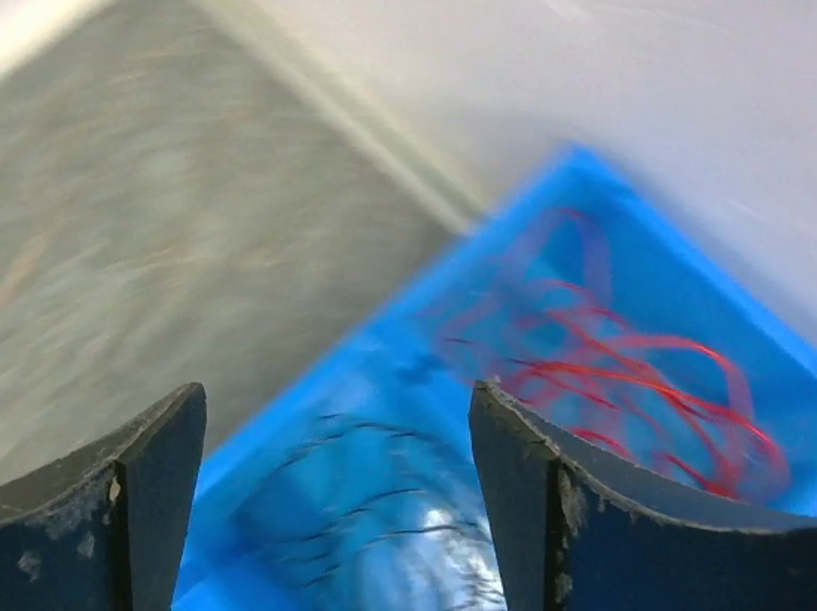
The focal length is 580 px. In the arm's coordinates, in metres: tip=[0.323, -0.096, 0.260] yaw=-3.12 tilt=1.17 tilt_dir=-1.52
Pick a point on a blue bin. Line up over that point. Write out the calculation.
Blue bin: pixel (338, 564)
Spot straight below the gripper: (365, 460)
Offset right in the image ≈ -0.019 m
Offset up in the image ≈ -0.064 m
Image right, in the arm's axes = (cos(yaw), sin(yaw)) = (cos(-3.12), sin(-3.12)) = (-1.000, -0.022)
Image up, in the arm's axes = (-sin(yaw), cos(yaw)) = (0.022, -1.000)
Move = offset right · image right + offset up · image up = -0.019 · (-1.000, -0.022) + (-0.064) · (0.022, -1.000) = (0.018, 0.064) m
Target = tip + move = (0.323, -0.096) + (0.018, 0.064) = (0.341, -0.032) m
Distance to move = √(0.018² + 0.064²) = 0.066 m
Lined up to begin with (within 0.02 m)? 0.066 ≥ 0.02, so no
